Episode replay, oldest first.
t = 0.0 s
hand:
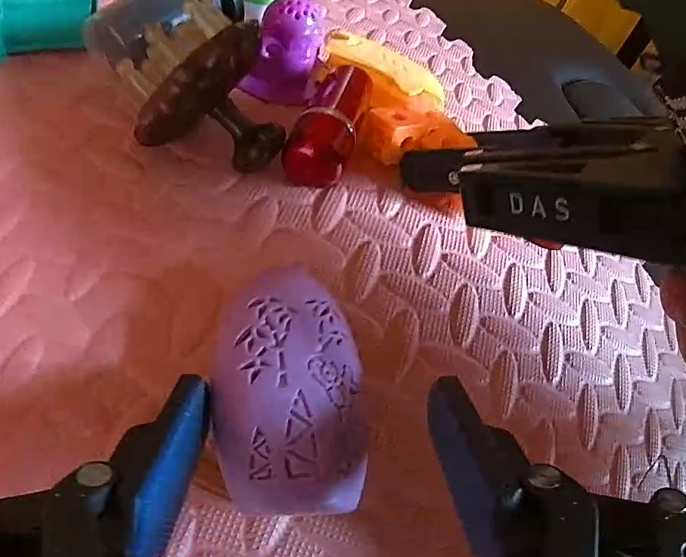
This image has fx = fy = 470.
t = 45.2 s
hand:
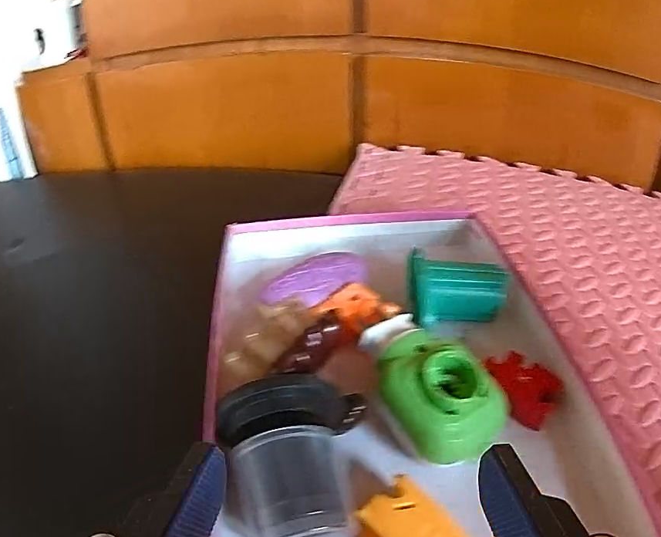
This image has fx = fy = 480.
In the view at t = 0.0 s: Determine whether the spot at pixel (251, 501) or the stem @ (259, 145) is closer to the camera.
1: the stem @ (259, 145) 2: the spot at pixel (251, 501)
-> 2
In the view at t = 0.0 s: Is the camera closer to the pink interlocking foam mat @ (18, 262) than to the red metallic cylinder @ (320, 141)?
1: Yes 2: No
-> 1
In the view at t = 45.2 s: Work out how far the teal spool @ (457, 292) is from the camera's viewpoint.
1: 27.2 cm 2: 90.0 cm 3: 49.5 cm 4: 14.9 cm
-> 1
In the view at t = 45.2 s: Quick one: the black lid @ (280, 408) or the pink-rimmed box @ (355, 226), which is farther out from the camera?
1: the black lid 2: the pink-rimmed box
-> 2
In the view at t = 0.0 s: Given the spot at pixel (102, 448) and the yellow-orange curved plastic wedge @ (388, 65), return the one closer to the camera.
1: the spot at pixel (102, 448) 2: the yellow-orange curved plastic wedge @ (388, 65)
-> 1
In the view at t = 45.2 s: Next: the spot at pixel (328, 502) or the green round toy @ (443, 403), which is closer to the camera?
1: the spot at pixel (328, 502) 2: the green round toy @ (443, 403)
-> 1
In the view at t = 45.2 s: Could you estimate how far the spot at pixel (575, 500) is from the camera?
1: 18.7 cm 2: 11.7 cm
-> 1
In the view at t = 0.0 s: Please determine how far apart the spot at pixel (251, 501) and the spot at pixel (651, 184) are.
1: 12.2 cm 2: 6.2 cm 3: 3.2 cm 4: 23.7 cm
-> 1
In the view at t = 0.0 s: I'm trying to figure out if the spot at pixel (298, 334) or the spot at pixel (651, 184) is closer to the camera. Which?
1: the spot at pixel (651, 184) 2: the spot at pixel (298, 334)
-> 1
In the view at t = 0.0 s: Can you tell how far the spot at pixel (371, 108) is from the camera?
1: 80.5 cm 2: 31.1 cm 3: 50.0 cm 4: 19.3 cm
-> 4
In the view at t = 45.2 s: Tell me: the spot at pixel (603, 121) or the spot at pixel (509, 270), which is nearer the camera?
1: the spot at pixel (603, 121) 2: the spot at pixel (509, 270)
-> 2
